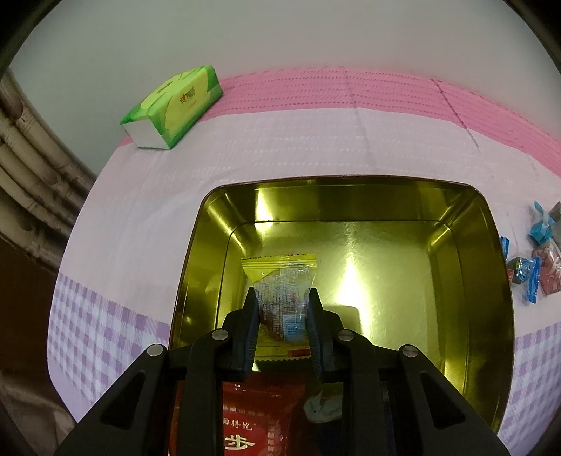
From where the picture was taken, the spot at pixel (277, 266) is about 4.5 in away.
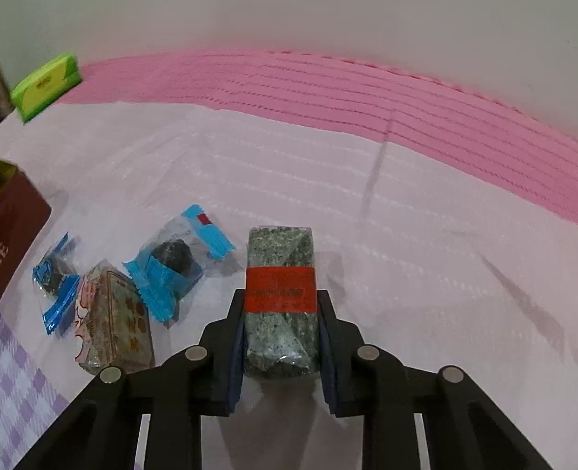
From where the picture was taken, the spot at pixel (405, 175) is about 7.0 in away.
